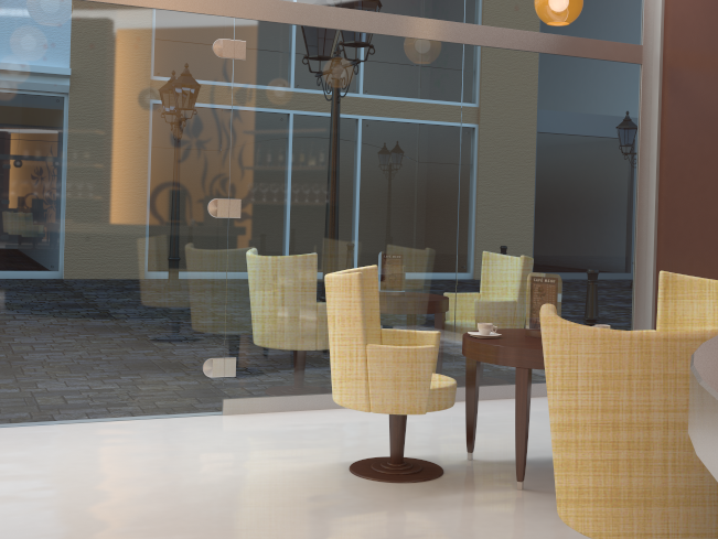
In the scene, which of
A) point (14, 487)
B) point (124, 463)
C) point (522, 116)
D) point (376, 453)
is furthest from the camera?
point (522, 116)

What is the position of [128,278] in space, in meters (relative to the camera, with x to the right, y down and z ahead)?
(-1.39, 0.05, 5.95)

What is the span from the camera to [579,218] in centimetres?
719

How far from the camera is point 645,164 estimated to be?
7382 mm

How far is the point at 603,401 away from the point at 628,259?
4.75 metres

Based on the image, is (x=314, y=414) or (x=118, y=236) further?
(x=314, y=414)

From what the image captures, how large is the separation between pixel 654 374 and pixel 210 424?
369 cm

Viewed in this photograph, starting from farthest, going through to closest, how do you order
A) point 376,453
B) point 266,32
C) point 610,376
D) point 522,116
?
1. point 522,116
2. point 266,32
3. point 376,453
4. point 610,376

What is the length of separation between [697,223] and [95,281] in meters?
4.17

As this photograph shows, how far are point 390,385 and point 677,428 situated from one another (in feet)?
6.71

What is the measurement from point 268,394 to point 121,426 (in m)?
0.96

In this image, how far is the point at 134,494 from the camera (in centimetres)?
449

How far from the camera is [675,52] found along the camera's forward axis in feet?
23.5

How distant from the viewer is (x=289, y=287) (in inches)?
250

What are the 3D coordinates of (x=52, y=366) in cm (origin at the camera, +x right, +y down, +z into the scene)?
(-179, 56, 581)

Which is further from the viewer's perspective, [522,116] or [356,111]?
[522,116]

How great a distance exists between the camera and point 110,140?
585 centimetres

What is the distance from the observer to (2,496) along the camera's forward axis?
441cm

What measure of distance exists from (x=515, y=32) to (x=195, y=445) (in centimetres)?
362

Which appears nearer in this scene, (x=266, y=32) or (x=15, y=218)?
(x=15, y=218)

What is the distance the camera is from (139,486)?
461 cm

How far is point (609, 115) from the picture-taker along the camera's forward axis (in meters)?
7.23

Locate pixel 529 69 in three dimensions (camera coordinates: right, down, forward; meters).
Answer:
(1.23, -1.44, 6.94)
